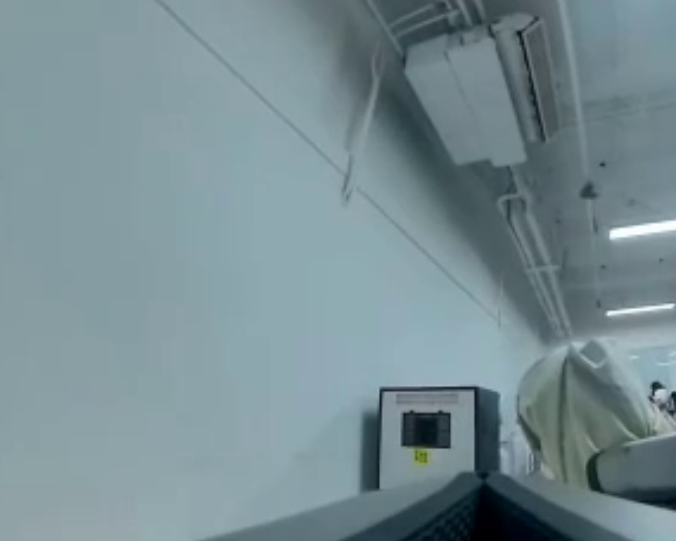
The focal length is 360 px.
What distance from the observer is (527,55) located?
1567 mm

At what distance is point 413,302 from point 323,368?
820 mm

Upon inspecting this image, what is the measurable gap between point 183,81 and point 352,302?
3.312 ft

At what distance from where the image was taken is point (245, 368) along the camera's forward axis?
3.602 ft

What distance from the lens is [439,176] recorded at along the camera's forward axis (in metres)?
2.688

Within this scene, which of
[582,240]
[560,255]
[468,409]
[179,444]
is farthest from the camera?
[560,255]

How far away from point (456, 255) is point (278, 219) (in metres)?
1.790

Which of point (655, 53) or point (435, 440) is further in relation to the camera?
point (655, 53)

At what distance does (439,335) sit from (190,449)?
5.460 ft

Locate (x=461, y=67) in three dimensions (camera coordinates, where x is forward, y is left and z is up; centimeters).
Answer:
(174.1, -58.7, 111.9)

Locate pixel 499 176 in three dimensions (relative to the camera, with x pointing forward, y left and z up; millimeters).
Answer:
(3301, -1555, 985)

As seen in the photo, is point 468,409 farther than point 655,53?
No

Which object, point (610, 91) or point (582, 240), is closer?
point (610, 91)

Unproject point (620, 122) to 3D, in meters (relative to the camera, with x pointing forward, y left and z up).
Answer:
(2.438, -2.409, 1.456)

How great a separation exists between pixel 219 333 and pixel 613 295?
6363 mm

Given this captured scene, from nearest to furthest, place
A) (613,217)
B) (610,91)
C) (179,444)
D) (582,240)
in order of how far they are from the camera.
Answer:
1. (179,444)
2. (610,91)
3. (613,217)
4. (582,240)

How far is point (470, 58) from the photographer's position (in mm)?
1672

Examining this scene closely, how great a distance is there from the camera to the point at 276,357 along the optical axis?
119.8 cm

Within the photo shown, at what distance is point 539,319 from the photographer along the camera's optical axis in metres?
5.259

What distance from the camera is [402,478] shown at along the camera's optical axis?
1.207 m

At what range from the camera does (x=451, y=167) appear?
2950 millimetres

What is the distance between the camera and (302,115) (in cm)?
149.0

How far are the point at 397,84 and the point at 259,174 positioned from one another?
1432mm
